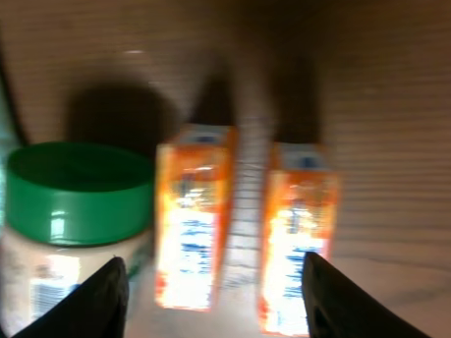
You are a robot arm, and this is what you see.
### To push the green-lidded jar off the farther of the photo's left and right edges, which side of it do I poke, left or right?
left

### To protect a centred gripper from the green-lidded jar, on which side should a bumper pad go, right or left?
left

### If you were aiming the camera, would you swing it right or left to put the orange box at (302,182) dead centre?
right

